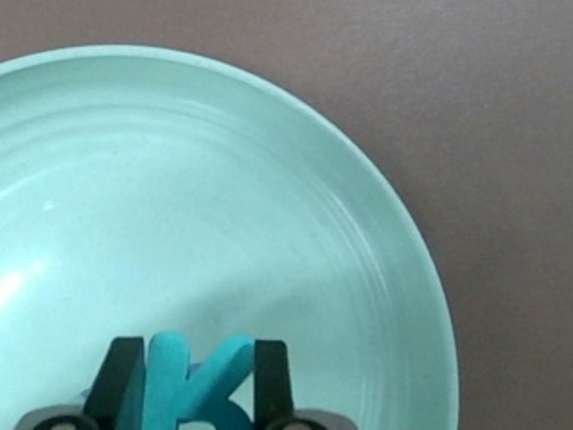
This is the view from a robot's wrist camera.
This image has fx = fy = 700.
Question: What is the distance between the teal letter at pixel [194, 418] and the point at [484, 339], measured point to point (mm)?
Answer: 129 mm.

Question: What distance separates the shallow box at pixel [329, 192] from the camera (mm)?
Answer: I'd need a view that shows the shallow box, and this one doesn't.

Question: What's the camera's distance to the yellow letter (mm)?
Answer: I can't tell, because I don't see any yellow letter.

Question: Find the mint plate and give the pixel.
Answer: [22, 223]

